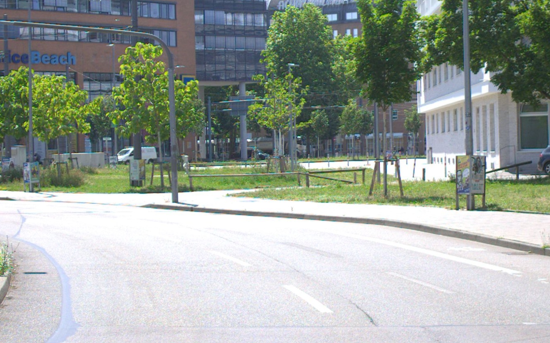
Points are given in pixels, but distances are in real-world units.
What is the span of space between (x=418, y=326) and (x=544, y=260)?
29.4 feet

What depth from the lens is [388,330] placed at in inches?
491

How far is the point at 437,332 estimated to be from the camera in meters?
12.4

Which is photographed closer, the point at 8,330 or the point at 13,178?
the point at 8,330

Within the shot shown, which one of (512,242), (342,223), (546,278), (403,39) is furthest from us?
(403,39)

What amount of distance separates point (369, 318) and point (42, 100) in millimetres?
48334

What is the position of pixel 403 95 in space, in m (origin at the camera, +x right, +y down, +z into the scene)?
(3.65, -2.15, 39.93)

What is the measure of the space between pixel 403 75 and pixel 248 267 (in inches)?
827

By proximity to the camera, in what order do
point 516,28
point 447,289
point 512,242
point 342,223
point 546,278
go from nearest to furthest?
point 447,289, point 546,278, point 512,242, point 342,223, point 516,28

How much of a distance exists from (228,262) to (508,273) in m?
4.08

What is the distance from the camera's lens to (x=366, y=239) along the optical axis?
25901mm

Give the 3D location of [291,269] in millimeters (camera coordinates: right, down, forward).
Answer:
(228, 1340, 19393)

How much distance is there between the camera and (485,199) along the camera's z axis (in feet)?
123

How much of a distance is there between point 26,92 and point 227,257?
5254 cm

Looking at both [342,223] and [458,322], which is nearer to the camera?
[458,322]

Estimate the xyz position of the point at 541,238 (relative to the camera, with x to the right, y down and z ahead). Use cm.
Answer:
(464, 115, 2448)

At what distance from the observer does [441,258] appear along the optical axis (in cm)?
2153

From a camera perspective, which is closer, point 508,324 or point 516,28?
point 508,324

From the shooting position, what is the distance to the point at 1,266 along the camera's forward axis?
56.8 ft

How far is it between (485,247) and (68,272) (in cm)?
864

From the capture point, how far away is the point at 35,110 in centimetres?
7109

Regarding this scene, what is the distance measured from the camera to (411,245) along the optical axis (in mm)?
24597

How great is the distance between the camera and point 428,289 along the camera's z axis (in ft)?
54.1
